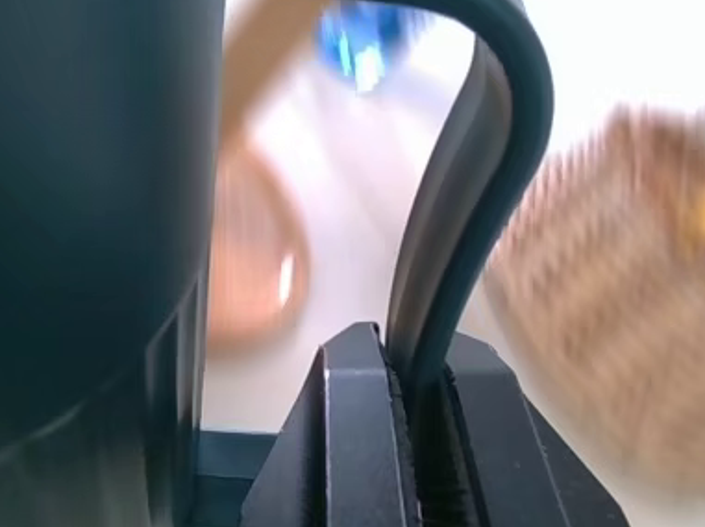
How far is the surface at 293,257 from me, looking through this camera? 12.1 in
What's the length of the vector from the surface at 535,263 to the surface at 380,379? 11.1 in
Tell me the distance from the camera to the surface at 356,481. 2.5 in
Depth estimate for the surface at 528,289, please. 13.6 in
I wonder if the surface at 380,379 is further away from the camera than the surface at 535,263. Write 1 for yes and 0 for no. 0
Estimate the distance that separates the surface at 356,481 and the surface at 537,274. 11.5 in
